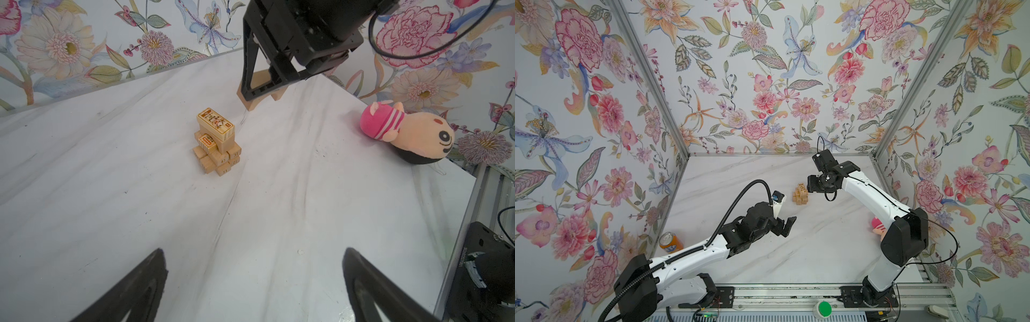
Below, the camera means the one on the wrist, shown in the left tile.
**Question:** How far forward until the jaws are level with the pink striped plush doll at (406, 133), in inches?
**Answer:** 11.7 inches or so.

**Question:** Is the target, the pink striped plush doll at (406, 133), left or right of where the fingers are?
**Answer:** right

